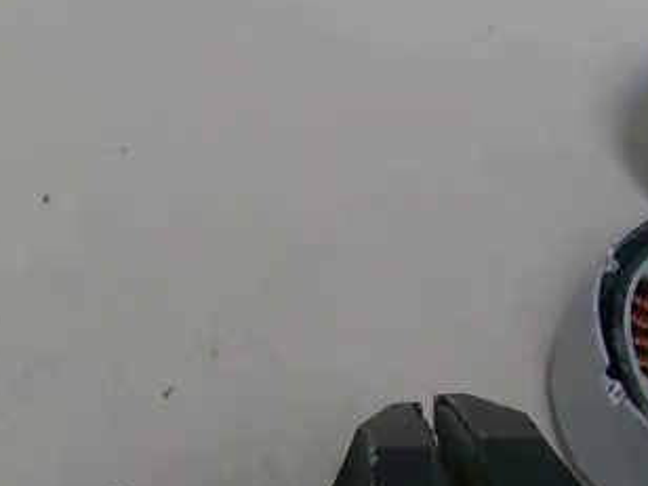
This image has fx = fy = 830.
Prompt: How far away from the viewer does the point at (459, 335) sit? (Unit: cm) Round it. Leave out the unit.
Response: 18

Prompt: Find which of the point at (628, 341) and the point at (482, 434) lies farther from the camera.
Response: point at (628, 341)

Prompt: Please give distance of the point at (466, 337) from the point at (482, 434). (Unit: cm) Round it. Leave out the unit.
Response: 10

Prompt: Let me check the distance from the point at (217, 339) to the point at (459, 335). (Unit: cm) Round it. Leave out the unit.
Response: 5

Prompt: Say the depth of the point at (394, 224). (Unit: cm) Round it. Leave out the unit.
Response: 19

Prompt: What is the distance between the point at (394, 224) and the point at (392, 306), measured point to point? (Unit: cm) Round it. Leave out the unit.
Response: 2

